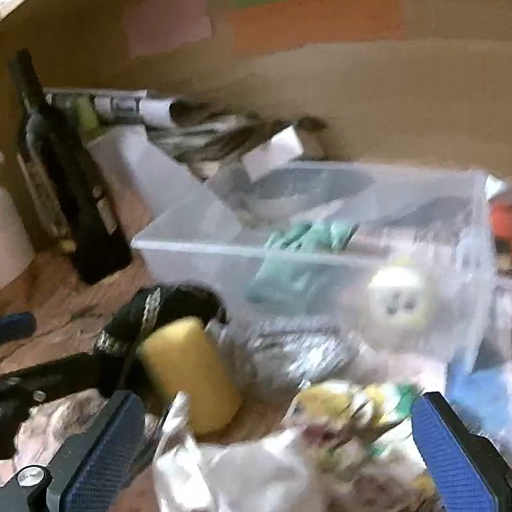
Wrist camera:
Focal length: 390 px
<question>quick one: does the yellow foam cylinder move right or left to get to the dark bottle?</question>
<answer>left</answer>
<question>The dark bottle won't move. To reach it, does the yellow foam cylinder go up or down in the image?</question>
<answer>up</answer>
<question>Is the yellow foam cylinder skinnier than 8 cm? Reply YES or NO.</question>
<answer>YES.</answer>
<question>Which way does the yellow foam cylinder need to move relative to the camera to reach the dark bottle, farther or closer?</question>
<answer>farther</answer>
